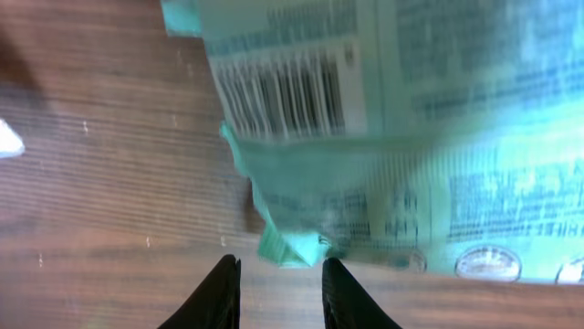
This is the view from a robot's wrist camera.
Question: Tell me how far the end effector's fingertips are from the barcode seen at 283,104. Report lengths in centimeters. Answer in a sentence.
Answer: The barcode seen at 283,104 is located 6.1 centimeters from the end effector's fingertips.

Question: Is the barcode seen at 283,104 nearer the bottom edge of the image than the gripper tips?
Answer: No.

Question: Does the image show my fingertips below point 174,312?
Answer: No.

